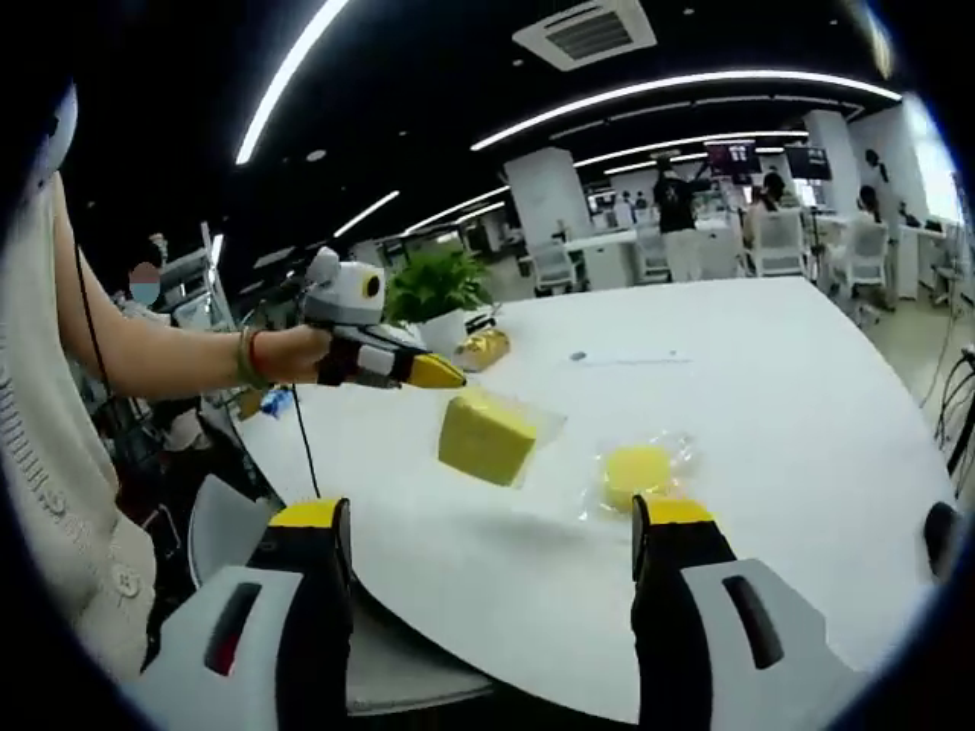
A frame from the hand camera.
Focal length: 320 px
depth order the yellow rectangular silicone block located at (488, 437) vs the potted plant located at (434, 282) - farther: the potted plant
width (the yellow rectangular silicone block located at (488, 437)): 8.1 centimetres
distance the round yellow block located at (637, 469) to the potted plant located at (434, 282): 75.3 centimetres
